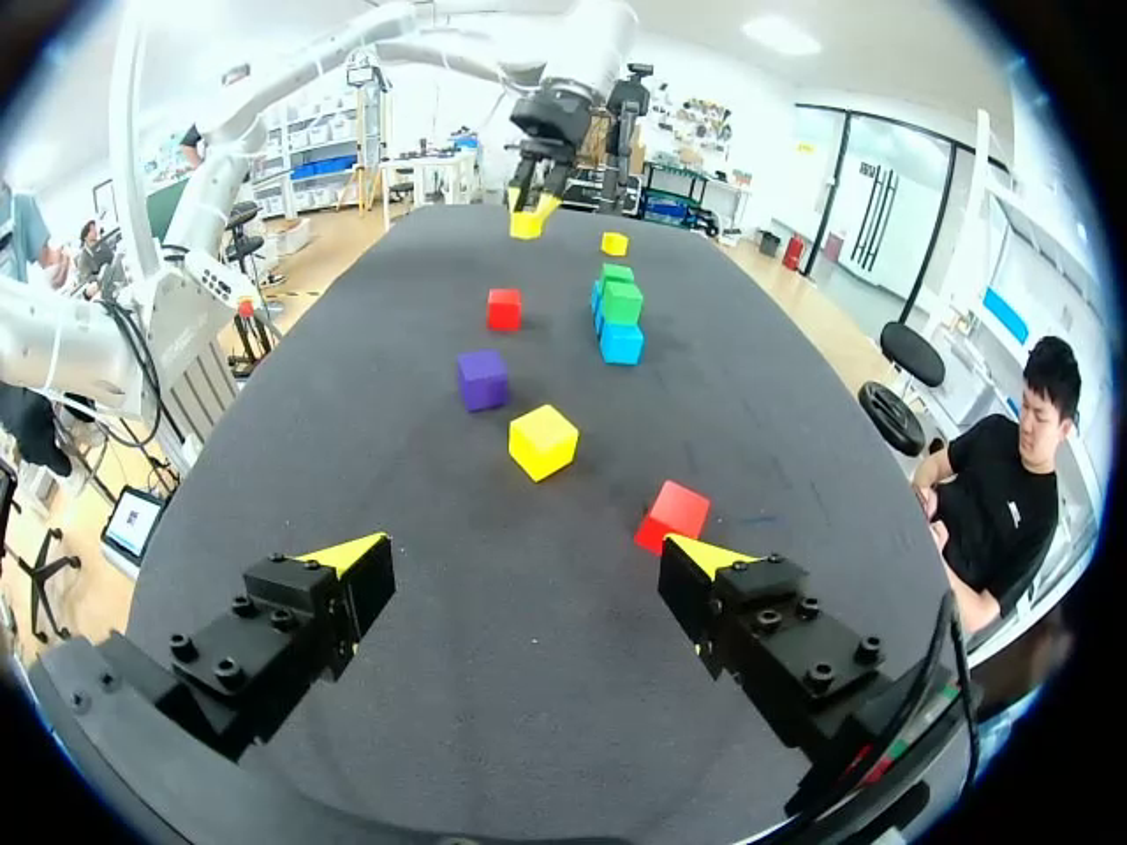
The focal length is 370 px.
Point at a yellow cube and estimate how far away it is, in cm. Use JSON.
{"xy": [541, 435], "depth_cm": 21.7}
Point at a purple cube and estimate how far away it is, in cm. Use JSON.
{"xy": [483, 377], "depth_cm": 25.3}
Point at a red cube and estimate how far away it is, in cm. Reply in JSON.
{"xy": [678, 511], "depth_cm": 18.5}
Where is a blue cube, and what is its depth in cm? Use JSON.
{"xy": [620, 342], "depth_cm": 31.7}
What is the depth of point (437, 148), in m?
2.145
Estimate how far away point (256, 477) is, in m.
0.201
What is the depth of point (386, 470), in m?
0.223
